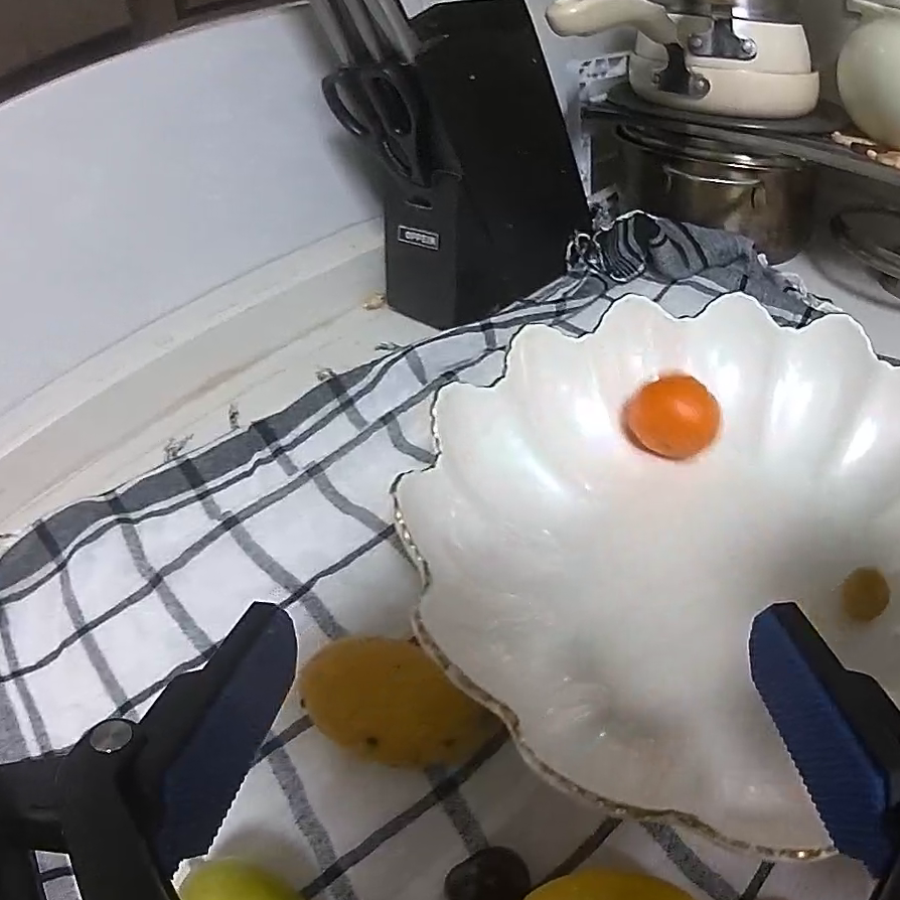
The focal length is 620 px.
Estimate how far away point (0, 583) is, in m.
0.263
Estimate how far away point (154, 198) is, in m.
0.336
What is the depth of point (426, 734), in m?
0.199
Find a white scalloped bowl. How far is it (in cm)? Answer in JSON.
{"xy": [599, 580], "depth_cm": 27.0}
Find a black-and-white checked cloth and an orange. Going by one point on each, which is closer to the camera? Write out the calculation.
Black-and-white checked cloth: at (113, 593), depth ≈ 27.5 cm
Orange: at (671, 416), depth ≈ 30.5 cm
Compare the depths: 27.5 < 30.5
Closer to the camera: black-and-white checked cloth
